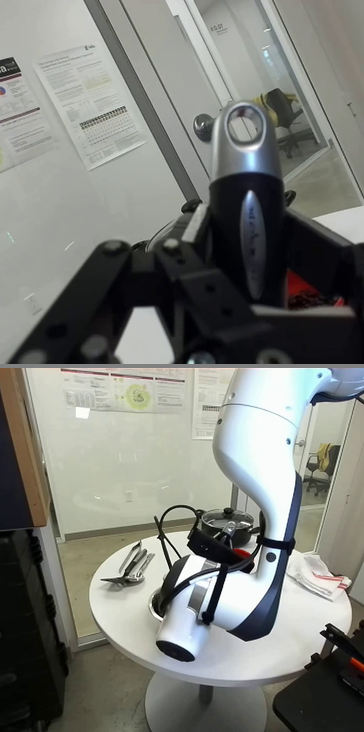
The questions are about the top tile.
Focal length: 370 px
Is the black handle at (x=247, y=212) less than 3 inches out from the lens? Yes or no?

no

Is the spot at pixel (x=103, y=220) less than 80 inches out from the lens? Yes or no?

yes

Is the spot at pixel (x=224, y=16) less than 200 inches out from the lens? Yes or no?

yes

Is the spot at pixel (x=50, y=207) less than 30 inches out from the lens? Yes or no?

no

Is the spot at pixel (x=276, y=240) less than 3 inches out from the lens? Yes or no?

no

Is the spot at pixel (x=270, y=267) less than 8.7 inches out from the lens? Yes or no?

yes

